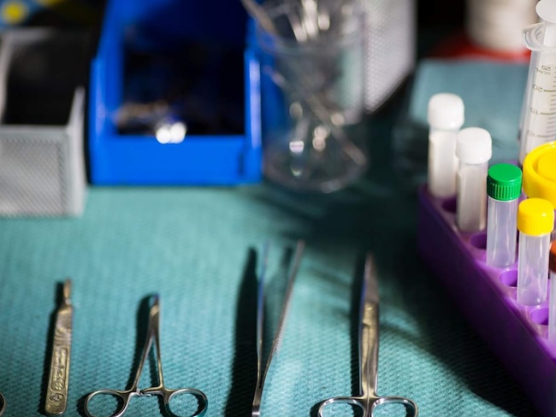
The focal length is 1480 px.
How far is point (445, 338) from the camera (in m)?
1.05
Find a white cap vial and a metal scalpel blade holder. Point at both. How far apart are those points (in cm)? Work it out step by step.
White cap vial: at (443, 143), depth ≈ 106.0 cm
Metal scalpel blade holder: at (60, 356), depth ≈ 105.0 cm
Offset in the image plane ≈ 31.3 cm
Depth offset = 106.0 − 105.0 = 1.0 cm
Total distance = √(offset in the image plane² + depth offset²) = √(31.3² + 1.0²) = 31.3 cm
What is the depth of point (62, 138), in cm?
115.7
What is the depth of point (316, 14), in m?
1.21
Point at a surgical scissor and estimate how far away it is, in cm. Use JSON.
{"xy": [369, 368], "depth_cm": 101.8}
